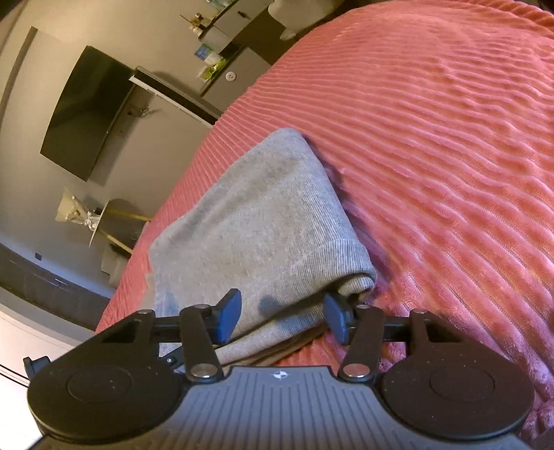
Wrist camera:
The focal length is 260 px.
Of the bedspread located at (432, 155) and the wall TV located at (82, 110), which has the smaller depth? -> bedspread
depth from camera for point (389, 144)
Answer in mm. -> 219
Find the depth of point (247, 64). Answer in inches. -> 51
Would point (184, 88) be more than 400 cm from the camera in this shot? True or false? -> False.
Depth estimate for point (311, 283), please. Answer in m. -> 0.14
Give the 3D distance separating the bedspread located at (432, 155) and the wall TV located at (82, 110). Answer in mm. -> 2229
